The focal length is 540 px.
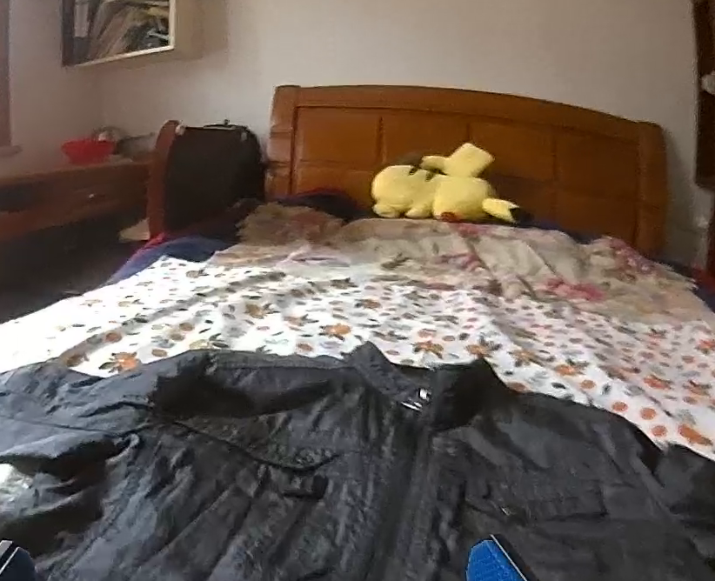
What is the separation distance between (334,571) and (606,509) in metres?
0.22

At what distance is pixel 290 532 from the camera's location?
0.33 m

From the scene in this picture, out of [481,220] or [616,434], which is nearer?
[616,434]

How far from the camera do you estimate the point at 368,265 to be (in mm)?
1296

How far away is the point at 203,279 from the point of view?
43.43 inches

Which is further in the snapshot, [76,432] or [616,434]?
[616,434]

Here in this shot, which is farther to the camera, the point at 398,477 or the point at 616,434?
the point at 616,434

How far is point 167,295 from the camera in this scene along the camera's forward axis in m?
0.97

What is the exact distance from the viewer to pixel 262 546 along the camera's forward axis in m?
0.31

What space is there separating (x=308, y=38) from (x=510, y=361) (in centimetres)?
173.0

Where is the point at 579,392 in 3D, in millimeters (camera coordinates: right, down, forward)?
(276, 112, 608)

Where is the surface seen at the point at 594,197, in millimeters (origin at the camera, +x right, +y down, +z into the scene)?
(854, -358, 1775)

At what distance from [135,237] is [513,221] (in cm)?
120.2

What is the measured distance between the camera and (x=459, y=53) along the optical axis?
74.04 inches

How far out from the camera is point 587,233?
5.423ft

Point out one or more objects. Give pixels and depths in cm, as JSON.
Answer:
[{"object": "orange-print bed", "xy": [426, 314], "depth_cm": 90.8}]

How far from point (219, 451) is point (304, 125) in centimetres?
175.0

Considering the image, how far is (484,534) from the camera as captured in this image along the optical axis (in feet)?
1.13
